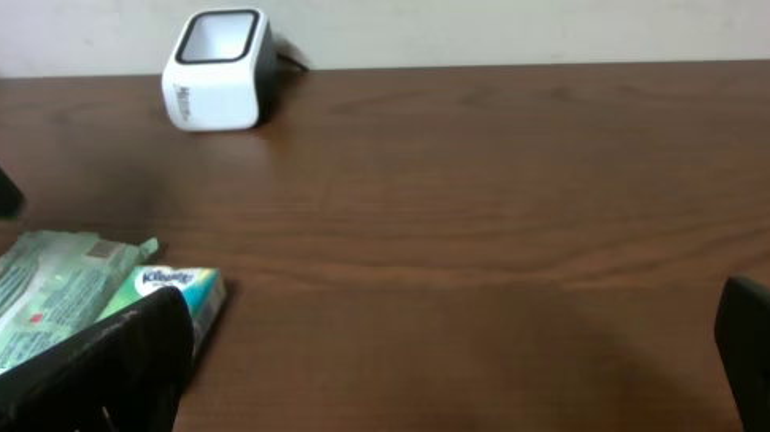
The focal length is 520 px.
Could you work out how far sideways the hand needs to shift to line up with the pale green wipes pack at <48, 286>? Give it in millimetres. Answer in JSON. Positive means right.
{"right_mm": -224}
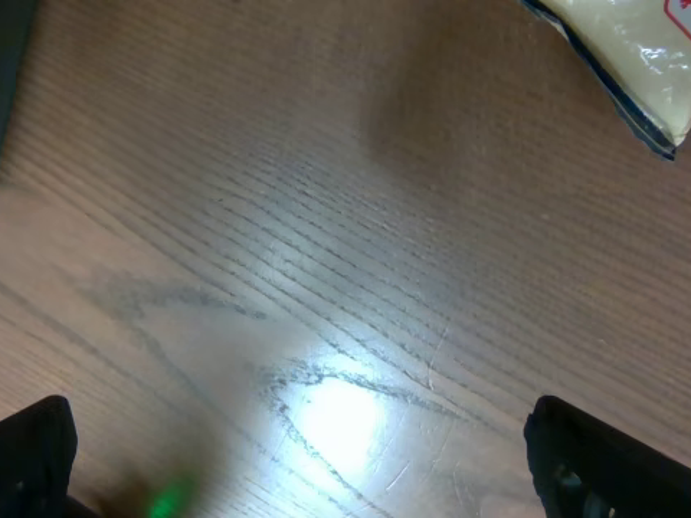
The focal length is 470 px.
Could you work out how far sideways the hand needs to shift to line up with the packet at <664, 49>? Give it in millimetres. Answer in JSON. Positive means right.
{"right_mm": 105}
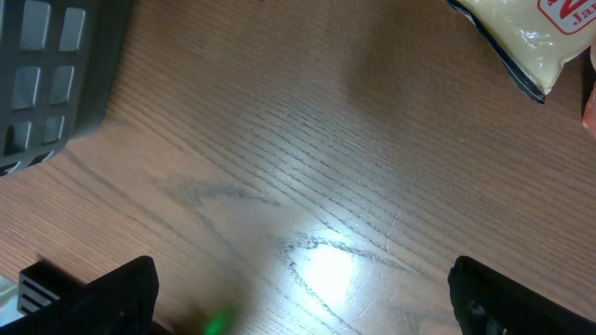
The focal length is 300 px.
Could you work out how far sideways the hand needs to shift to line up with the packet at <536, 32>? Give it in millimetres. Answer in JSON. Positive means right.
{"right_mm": 105}
